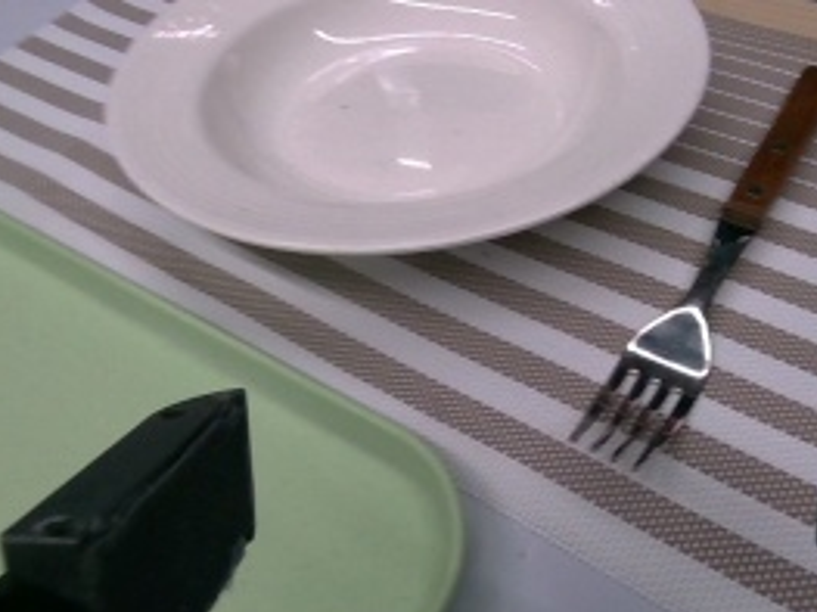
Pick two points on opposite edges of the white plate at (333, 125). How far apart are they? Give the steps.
Actual span: about 18.7 cm
Opposite edges: (110, 127), (681, 127)
Span in pixels = 681 - 110 = 571 px
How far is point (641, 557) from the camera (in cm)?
16.5
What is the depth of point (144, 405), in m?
0.198
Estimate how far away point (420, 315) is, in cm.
21.4
